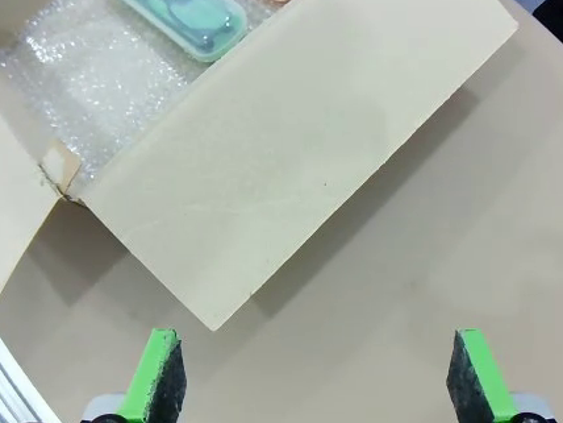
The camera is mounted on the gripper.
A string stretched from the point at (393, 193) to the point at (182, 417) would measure 255 millimetres.
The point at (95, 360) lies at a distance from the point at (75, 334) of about 29 millimetres.
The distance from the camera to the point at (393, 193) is 385 millimetres.
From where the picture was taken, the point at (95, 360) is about 373 millimetres away.
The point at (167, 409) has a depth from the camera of 120 millimetres.
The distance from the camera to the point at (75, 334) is 378 millimetres.
